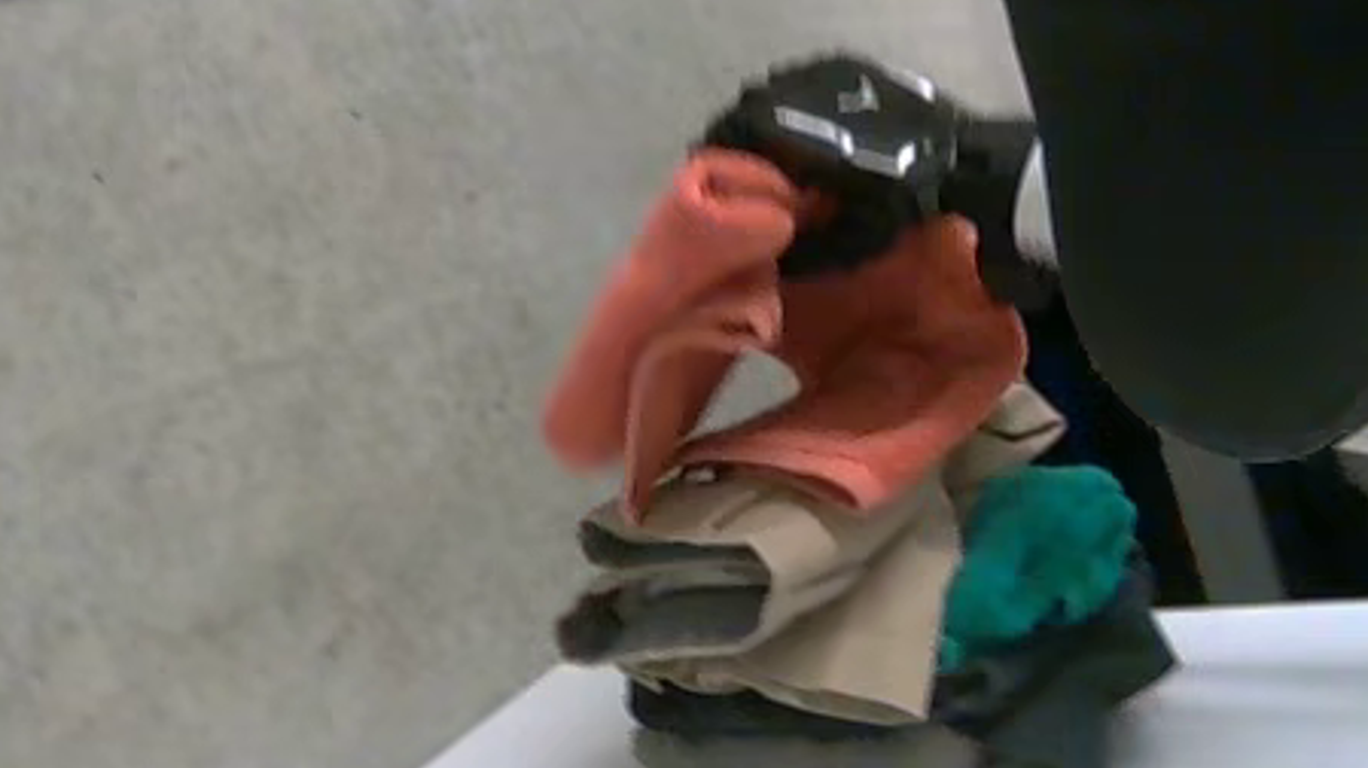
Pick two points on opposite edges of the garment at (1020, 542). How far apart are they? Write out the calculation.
Actual size ≈ 7.4 cm
Opposite edges: (996, 479), (1051, 624)
Size in the image = √((1051 − 996)² + (624 − 479)²) = 155 px
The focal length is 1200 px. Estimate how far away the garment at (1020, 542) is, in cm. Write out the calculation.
Distance = focal length × actual size / size in the image = 1200 × 7.4 / 155 = 57.3 cm
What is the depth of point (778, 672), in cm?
56.0
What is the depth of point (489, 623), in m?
0.92
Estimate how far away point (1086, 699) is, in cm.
55.2
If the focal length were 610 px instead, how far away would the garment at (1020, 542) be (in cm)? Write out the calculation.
Distance = focal length × actual size / size in the image = 610 × 7.4 / 155 = 29.1 cm
